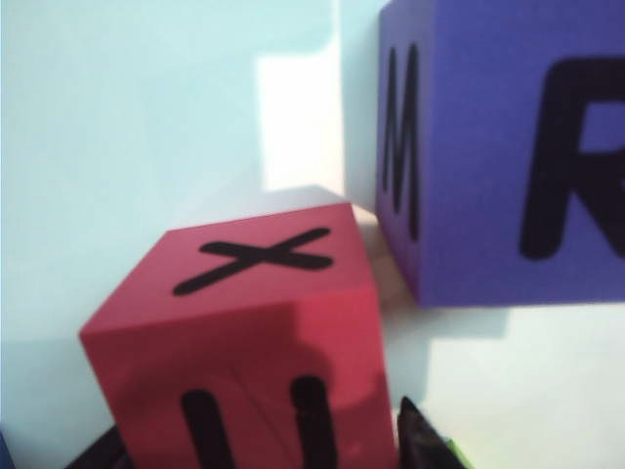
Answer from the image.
State the distance between the gripper fingertips and the blue block seen at (500, 204). Roughly is fine.
Answer: About 6 centimetres
